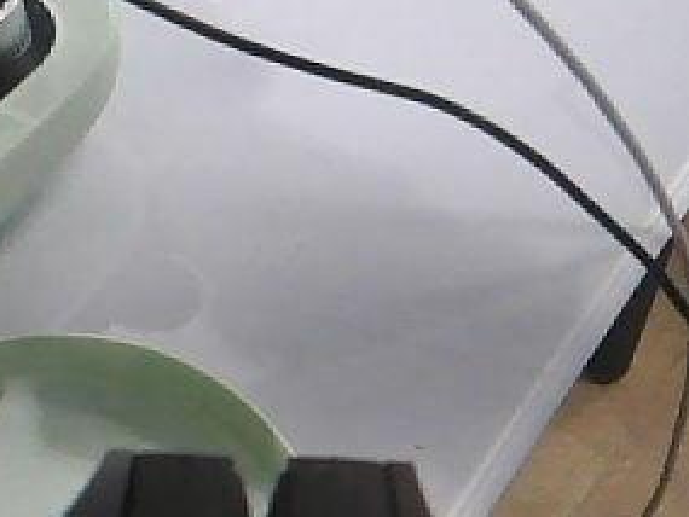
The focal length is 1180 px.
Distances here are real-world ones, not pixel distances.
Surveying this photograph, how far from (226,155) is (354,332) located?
0.310 feet

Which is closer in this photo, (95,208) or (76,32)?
(76,32)

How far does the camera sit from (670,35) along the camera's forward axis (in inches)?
20.16

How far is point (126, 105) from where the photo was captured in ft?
1.57

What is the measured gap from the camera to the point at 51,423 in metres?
0.39

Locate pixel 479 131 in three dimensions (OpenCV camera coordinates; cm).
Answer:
(5.4, -5.0, 47.7)

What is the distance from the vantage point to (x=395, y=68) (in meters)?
0.49

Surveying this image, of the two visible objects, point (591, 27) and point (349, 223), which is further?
point (591, 27)

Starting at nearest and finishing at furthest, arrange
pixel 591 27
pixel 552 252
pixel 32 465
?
pixel 32 465 → pixel 552 252 → pixel 591 27

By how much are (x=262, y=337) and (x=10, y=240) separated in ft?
0.34

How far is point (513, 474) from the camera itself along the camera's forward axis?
0.40 metres

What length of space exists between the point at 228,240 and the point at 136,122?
0.230 ft

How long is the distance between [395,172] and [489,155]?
3.8 centimetres

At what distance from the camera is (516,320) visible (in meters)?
0.43

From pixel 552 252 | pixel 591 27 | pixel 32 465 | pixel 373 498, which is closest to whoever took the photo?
pixel 373 498

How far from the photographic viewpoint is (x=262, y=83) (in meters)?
0.49

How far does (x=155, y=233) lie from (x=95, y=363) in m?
0.07

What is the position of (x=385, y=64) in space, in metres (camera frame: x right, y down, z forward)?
(0.017, -0.081, 0.496)

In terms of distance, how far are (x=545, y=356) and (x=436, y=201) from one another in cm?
7.6

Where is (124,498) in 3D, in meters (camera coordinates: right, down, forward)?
(-0.019, 0.020, 0.099)

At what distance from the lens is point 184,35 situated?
50.1cm

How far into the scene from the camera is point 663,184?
0.47m

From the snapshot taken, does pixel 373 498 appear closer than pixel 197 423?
Yes
